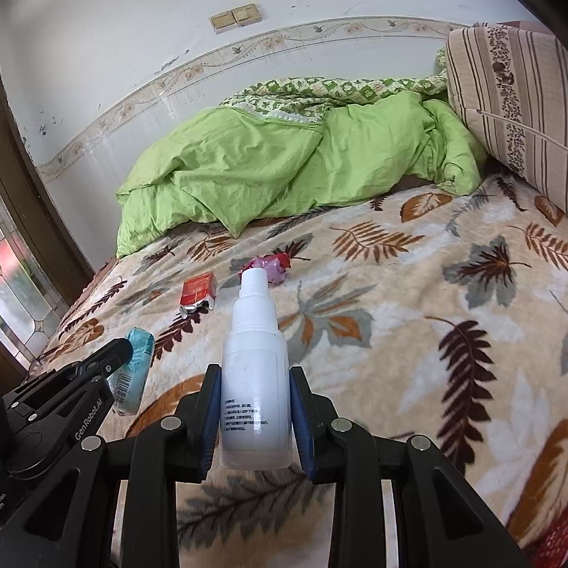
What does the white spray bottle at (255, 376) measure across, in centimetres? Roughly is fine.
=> approximately 3 cm
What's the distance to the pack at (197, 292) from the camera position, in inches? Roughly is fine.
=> approximately 17 in
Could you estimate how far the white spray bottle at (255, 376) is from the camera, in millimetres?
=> approximately 104 mm
